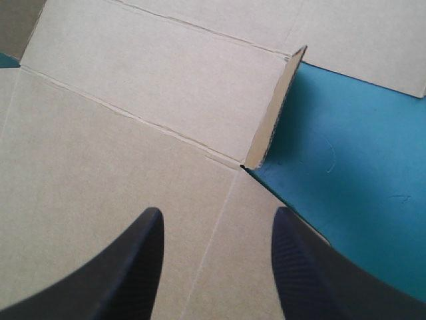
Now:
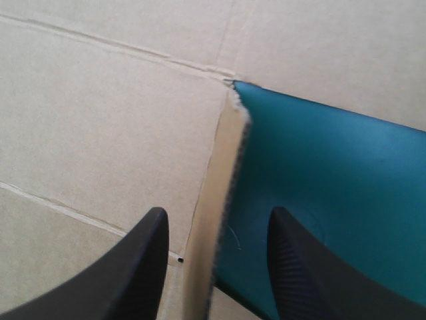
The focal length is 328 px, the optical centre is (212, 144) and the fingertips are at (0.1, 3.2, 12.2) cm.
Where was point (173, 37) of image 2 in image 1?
[257, 31]
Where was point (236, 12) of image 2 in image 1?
[298, 19]
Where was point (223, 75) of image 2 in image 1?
[285, 55]
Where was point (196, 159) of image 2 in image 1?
[260, 104]
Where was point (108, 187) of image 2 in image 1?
[201, 119]
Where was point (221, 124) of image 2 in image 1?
[280, 80]
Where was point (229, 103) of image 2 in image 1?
[287, 65]
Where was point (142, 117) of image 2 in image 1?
[230, 78]
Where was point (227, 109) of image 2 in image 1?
[285, 70]
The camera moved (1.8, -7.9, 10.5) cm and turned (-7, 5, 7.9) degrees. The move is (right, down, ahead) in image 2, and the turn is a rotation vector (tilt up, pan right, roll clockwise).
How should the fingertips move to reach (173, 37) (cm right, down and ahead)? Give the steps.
Same point in image 1: (257, 31)
Lens distortion: small
Without the rotation = (257, 31) rotated by (7, -5, -7.9) degrees = (210, -19)
Disparity in y = -19 - 37 = -56 px
Pixels from centre = -19 - 144 = -163 px
Depth = (focal length · move down - pixels from centre · move ahead) / disparity = (328 · (-7.9) - (-163) · 10.5) / (-56) = (-2591.2 - (-1711.5)) / (-56) = -879.7 / (-56) = 15.7 cm
Right of the camera = (x - centre x) · depth / focal length = (173 - 212) · 15.7 / 328 = -1.9 cm
Down from the camera = (y - centre y) · depth / focal length = (37 - 144) · 15.7 / 328 = -5.1 cm
Offset = (right, down, depth) - fingertips = (-1.9, -5.1, 15.7) - (0.1, 3.2, 12.2) = (-2.0, -8.3, 3.5) cm
If I closed now, would that point be between the fingertips? no
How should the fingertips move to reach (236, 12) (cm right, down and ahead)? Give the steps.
Same point in image 1: (298, 19)
Lens distortion: small
Without the rotation = (298, 19) rotated by (7, -5, -7.9) degrees = (251, -36)
Disparity in y = -36 - 12 = -48 px
Pixels from centre = -36 - 144 = -180 px
Depth = (focal length · move down - pixels from centre · move ahead) / disparity = (328 · (-7.9) - (-180) · 10.5) / (-48) = (-2591.2 - (-1890)) / (-48) = -701.2 / (-48) = 14.6 cm
Right of the camera = (x - centre x) · depth / focal length = (236 - 212) · 14.6 / 328 = 1.1 cm
Down from the camera = (y - centre y) · depth / focal length = (12 - 144) · 14.6 / 328 = -5.9 cm
Offset = (right, down, depth) - fingertips = (1.1, -5.9, 14.6) - (0.1, 3.2, 12.2) = (1.0, -9.1, 2.4) cm
If I closed now, would that point be between the fingertips? no
